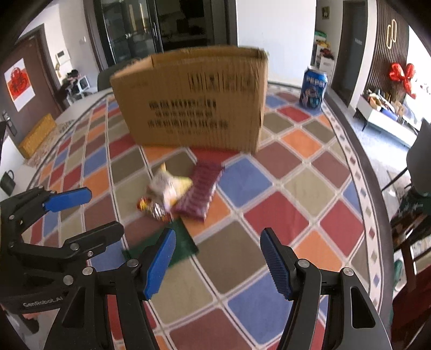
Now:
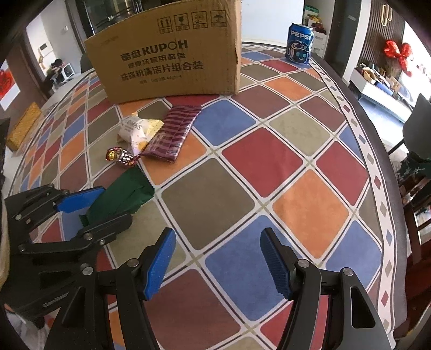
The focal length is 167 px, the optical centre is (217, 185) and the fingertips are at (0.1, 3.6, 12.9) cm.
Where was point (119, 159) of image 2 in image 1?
[151, 212]
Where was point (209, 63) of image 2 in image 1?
[234, 124]
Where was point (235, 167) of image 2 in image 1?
[254, 229]
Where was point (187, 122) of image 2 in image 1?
[212, 182]
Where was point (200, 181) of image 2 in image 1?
[225, 239]
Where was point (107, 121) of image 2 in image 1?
[131, 162]
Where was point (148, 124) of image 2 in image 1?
[179, 182]
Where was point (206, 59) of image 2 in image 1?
[232, 120]
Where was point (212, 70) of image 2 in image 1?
[236, 131]
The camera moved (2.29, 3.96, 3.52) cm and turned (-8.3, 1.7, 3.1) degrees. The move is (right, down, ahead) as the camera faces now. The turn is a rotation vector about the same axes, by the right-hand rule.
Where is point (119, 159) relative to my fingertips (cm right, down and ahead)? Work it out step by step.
Same point in image 1: (151, 212)
Lens distortion: too large to triangulate
Depth ≈ 16.5 cm
Right of the camera ≈ -11.3 cm
Down from the camera ≈ -3.0 cm
Offset = (right, down, depth) - fingertips = (-11.3, -3.0, 16.5) - (0.1, 3.6, 12.9) = (-11.4, -6.6, 3.6) cm
Is that point where the fingertips would close? no
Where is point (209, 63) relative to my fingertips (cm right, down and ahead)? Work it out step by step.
Same point in image 1: (234, 124)
Lens distortion: too large to triangulate
Depth ≈ 16.9 cm
Right of the camera ≈ -1.1 cm
Down from the camera ≈ -15.6 cm
Offset = (right, down, depth) - fingertips = (-1.1, -15.6, 16.9) - (0.1, 3.6, 12.9) = (-1.2, -19.2, 4.0) cm
Is that point where the fingertips would close? no
